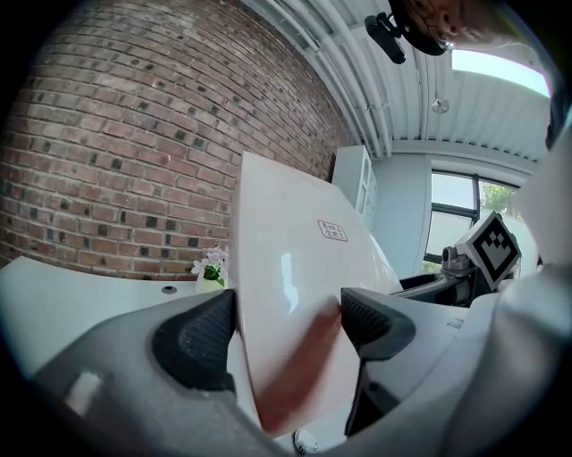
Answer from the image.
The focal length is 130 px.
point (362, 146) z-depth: 1016 millimeters
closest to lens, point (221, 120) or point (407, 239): Point (221, 120)
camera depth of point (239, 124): 553 millimeters
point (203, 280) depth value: 424 millimeters
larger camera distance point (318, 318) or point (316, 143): Point (316, 143)
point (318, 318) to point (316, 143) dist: 1221 millimeters
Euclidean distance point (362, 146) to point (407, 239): 1552 millimeters
